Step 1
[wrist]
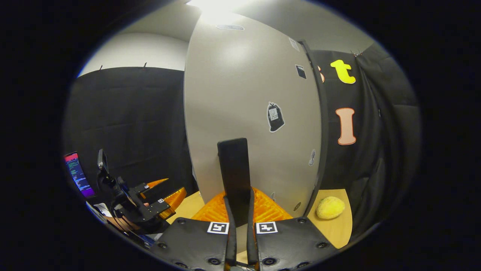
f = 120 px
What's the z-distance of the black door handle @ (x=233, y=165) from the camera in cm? 12.4 cm
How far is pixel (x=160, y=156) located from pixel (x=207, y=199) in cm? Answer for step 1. 101.9 cm
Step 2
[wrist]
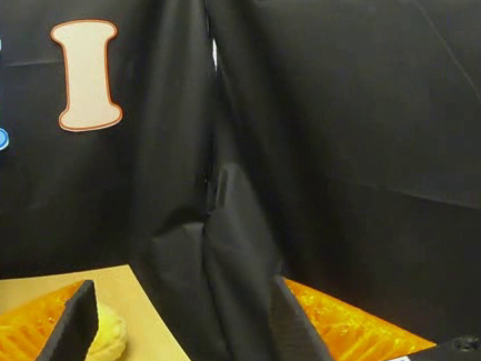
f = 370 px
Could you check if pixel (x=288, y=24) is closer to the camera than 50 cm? no
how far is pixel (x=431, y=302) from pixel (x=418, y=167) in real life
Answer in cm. 29.1 cm
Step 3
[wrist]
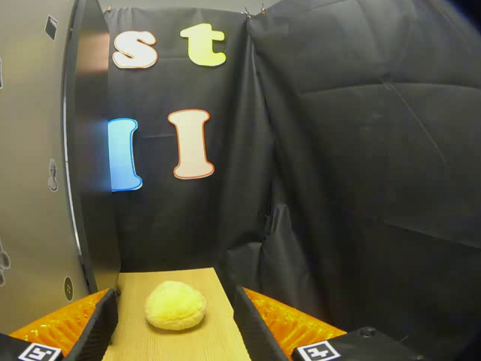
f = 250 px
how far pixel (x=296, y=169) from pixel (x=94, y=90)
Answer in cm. 70.9 cm
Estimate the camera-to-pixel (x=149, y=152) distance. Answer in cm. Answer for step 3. 85.6 cm
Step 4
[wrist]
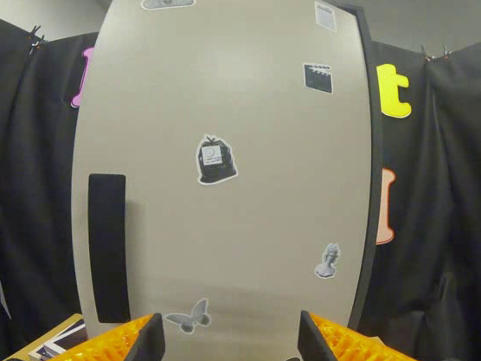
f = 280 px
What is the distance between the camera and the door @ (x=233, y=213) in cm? 28.2 cm
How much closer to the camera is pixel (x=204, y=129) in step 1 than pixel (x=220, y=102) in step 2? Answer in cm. 80.5 cm
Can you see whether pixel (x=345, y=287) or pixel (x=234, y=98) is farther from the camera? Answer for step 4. pixel (x=345, y=287)
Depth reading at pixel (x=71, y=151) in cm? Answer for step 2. 80.1 cm
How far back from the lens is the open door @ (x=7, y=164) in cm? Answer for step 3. 13.7 cm
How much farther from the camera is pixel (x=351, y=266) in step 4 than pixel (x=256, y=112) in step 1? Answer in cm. 16.4 cm
